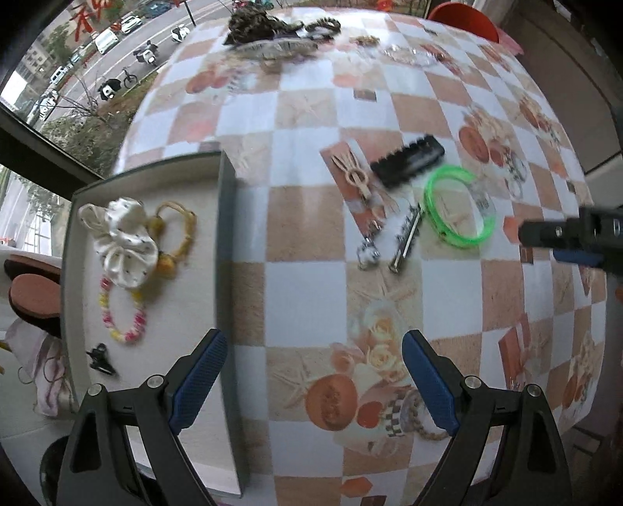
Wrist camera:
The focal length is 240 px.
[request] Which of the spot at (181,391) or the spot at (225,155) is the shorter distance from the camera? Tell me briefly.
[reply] Pretty sure it's the spot at (181,391).
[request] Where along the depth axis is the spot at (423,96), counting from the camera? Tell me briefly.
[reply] 0.214 meters, roughly.
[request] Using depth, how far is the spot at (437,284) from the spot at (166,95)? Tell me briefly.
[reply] 0.398 meters
